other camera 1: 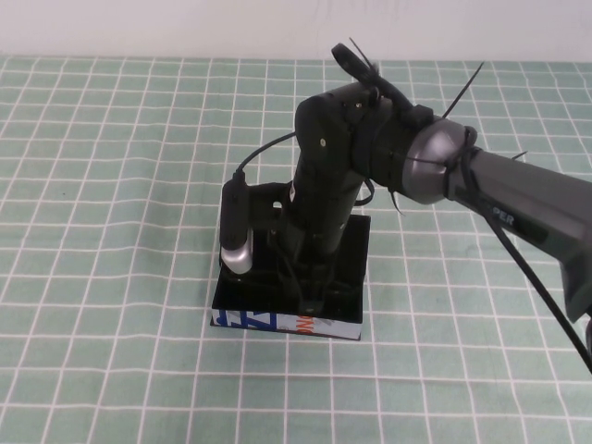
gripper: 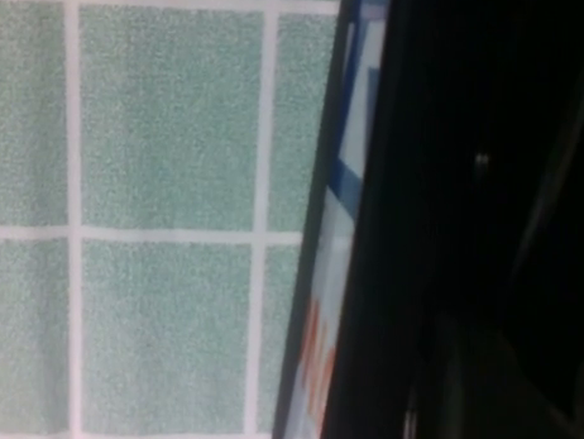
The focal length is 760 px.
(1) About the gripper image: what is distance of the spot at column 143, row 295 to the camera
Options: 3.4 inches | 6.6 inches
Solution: 6.6 inches
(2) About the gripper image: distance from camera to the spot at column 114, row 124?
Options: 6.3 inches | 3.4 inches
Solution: 6.3 inches
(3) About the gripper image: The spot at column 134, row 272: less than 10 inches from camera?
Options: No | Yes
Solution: Yes
